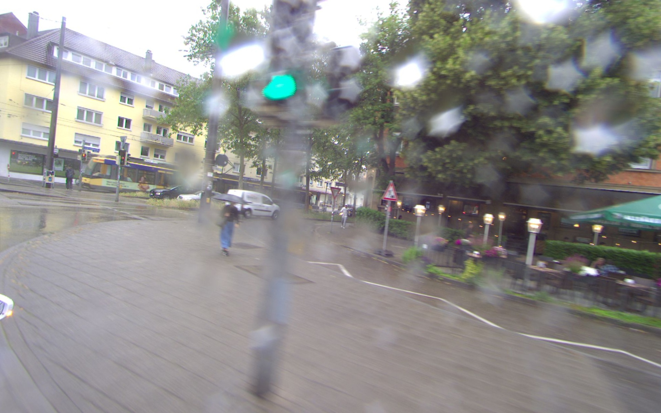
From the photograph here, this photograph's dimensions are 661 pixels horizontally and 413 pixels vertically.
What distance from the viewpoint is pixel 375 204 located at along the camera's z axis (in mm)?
25101

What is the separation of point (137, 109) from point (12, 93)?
11.1 meters

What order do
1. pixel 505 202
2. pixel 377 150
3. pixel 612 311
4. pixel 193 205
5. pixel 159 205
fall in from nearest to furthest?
pixel 612 311, pixel 505 202, pixel 377 150, pixel 159 205, pixel 193 205

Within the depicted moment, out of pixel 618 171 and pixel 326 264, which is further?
pixel 618 171

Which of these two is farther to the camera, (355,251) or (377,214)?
(377,214)

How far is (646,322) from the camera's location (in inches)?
317

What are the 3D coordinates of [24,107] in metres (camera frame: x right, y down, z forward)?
(-30.29, -10.28, 33.49)

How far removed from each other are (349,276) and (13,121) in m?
40.9

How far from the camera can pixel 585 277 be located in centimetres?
887

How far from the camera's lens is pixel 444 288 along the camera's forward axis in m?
9.49

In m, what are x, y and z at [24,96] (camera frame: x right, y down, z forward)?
(-30.21, -11.24, 33.33)

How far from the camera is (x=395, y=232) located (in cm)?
1889

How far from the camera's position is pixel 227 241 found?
28.7 feet

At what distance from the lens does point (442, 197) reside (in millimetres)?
20241

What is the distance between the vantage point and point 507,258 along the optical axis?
12.0 m

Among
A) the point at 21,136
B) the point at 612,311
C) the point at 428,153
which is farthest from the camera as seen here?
the point at 21,136

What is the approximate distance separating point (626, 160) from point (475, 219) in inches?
374

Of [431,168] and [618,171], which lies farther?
[618,171]

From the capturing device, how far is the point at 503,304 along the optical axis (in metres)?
9.09

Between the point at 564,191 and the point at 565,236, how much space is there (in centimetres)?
263

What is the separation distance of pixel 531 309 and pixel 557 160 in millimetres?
5565

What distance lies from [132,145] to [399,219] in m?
35.0

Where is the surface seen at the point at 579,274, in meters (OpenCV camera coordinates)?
(6.35, 1.46, 8.73)
